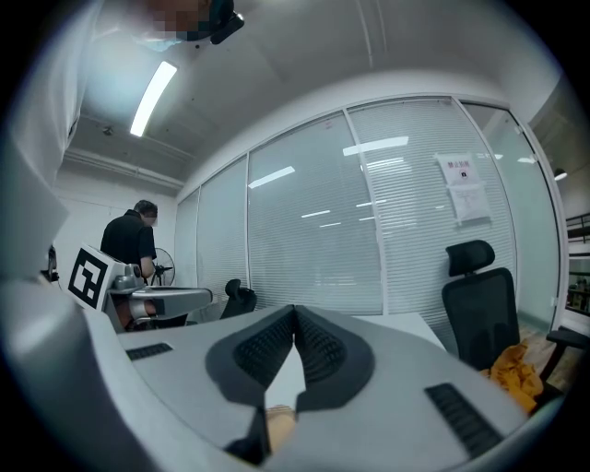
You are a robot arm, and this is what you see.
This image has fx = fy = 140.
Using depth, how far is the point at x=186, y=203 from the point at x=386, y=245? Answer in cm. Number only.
289.2
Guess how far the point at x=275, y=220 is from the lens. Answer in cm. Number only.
112.4
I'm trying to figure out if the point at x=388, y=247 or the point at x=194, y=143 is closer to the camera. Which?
point at x=388, y=247
